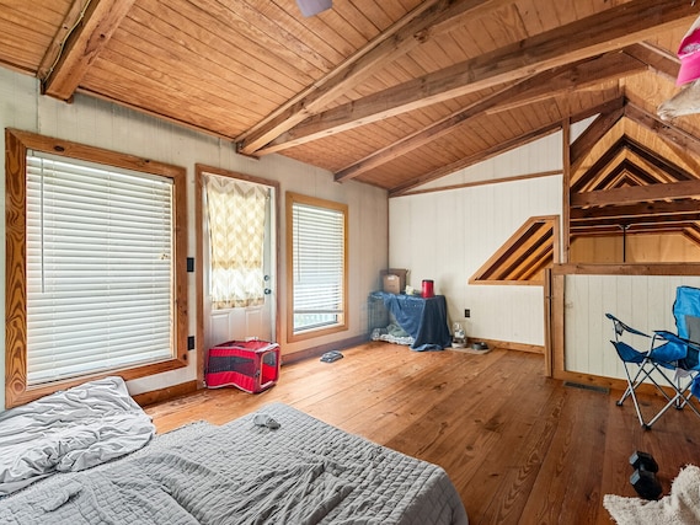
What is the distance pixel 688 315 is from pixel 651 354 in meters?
0.51

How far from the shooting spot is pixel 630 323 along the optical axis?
304 cm

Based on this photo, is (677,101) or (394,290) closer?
(677,101)

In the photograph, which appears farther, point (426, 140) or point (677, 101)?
point (426, 140)

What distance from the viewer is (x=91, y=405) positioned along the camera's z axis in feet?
8.35

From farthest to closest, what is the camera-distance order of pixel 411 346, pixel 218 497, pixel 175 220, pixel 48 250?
pixel 411 346, pixel 175 220, pixel 48 250, pixel 218 497

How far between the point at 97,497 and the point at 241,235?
109 inches

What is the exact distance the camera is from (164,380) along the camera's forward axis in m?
3.11

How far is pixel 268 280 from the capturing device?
404 cm

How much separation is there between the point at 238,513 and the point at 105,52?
2717 millimetres

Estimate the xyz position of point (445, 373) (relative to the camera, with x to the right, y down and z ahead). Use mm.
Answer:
(1027, 1177, 3664)

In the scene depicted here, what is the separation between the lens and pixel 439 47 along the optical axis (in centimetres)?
267

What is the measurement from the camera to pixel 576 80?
10.1 ft

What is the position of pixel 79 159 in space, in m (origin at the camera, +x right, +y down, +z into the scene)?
(-1.99, -0.76, 2.68)

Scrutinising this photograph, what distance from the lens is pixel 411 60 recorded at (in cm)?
277

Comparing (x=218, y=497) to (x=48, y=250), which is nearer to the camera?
(x=218, y=497)

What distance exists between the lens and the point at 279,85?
282cm

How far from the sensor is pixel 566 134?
409cm

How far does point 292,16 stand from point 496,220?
367 cm

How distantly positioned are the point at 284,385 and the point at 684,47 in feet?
11.7

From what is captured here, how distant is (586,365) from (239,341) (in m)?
3.43

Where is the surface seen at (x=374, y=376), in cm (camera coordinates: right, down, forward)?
(26, 118, 360)

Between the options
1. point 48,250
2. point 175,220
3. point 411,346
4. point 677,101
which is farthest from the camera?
point 411,346
